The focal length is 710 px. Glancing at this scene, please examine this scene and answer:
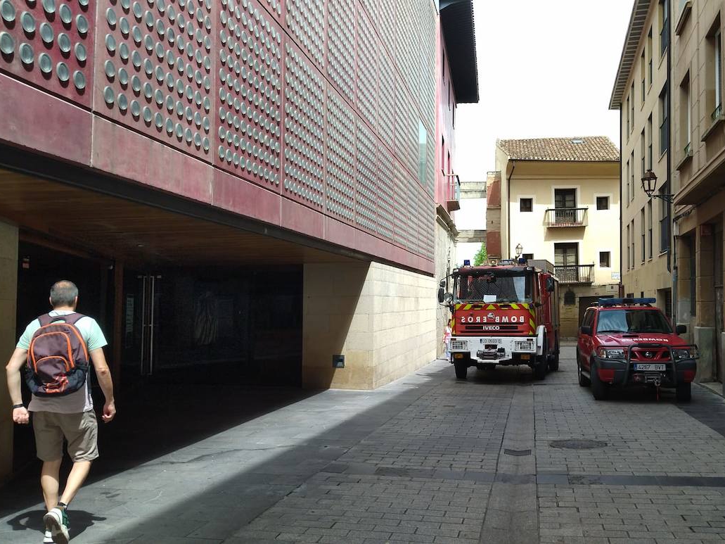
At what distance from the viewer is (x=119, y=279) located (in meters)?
13.3

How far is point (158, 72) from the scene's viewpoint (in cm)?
621

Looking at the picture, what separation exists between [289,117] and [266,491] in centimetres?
495

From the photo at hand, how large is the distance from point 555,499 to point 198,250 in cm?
714

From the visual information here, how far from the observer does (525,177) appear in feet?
146

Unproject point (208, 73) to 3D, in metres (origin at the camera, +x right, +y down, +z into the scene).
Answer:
(-1.50, -1.94, 7.09)

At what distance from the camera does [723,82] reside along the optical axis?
11848mm

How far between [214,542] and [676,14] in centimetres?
1787

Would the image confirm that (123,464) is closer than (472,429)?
Yes

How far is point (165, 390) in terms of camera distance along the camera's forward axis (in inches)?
583

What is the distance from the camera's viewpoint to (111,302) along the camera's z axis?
1320 cm

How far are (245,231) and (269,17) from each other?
8.43ft

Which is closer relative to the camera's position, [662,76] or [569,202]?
[662,76]

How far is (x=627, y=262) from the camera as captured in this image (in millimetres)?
30737

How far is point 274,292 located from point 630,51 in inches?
759

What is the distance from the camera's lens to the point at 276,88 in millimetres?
8867

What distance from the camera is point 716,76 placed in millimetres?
13834

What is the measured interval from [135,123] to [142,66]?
0.50 metres

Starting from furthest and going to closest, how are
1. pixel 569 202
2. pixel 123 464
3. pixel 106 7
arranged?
1. pixel 569 202
2. pixel 123 464
3. pixel 106 7

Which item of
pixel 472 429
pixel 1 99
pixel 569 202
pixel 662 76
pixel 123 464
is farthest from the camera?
pixel 569 202

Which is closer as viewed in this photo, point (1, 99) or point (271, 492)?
point (1, 99)

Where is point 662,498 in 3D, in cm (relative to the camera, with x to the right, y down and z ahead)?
(258, 195, 597)

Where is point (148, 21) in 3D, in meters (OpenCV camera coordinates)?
(-1.78, -2.09, 6.08)
